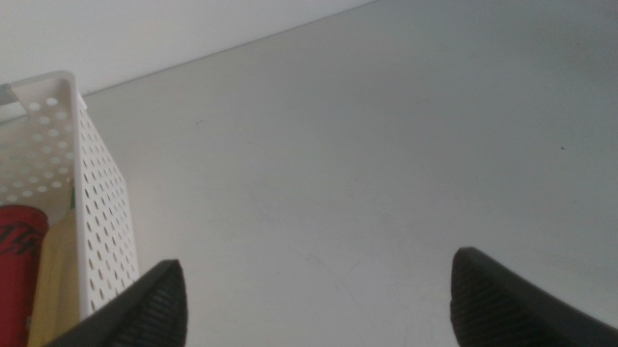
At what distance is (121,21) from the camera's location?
1.751 feet

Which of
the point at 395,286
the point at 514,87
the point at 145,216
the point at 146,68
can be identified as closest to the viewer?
the point at 395,286

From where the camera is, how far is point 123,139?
53.1cm

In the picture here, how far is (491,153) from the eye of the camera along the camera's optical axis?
47.2cm

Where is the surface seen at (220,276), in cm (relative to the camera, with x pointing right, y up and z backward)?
(-8.3, -9.7, -41.4)

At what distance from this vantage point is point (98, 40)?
0.540 meters

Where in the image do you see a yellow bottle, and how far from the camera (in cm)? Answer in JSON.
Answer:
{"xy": [58, 288], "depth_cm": 33.2}

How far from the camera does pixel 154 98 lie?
572mm

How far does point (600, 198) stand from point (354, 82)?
296 millimetres

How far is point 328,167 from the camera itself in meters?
0.481

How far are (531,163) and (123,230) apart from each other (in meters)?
0.412

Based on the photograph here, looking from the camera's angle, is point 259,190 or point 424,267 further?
point 259,190

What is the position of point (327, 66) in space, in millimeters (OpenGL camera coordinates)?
(25, 143, -582)

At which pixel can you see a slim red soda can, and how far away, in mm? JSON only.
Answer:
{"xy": [19, 260], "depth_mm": 370}

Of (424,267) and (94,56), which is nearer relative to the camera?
(424,267)

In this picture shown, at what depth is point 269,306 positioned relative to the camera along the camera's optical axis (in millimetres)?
392

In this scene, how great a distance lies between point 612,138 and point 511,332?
18.83 inches

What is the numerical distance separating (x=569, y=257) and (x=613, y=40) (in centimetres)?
33.5

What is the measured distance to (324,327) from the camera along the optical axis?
37.7 centimetres
